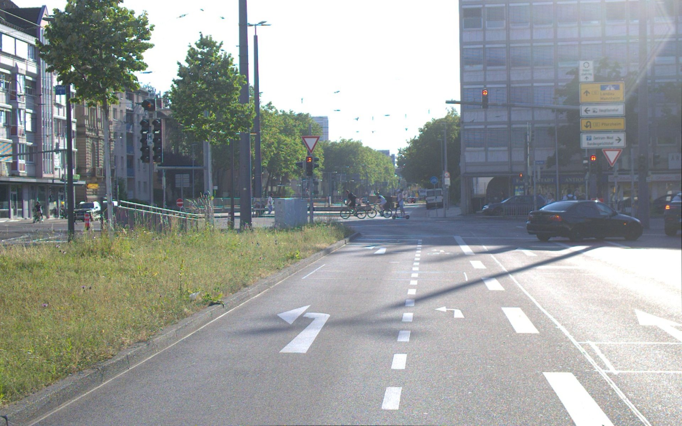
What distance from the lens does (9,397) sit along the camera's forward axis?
792cm

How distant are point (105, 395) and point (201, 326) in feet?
13.4

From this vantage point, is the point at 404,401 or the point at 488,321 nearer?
the point at 404,401

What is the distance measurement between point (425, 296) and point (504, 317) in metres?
3.06

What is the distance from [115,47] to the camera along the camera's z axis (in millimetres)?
21000

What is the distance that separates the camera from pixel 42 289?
14997 millimetres

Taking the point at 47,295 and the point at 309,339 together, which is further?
the point at 47,295

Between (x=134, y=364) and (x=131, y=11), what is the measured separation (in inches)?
495

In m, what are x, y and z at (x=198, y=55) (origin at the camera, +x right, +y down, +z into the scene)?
(-3.61, -3.92, 31.42)

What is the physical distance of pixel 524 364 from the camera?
11041mm

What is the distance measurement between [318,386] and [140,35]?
1264cm

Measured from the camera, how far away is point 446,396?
365 inches

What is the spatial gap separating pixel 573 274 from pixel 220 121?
11363 mm

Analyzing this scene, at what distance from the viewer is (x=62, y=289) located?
1586 cm

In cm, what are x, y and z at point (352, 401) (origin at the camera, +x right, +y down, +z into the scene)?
(10, 142, 903)

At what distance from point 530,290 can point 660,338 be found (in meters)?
6.41

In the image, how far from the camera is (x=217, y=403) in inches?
354

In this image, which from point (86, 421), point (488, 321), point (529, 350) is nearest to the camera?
point (86, 421)

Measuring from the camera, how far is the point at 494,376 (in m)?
10.2

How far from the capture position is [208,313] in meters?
14.3

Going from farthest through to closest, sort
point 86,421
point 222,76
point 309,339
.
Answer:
point 222,76
point 309,339
point 86,421

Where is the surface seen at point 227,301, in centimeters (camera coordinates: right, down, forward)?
(-142, 117, 1542)

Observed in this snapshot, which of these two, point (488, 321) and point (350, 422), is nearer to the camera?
point (350, 422)
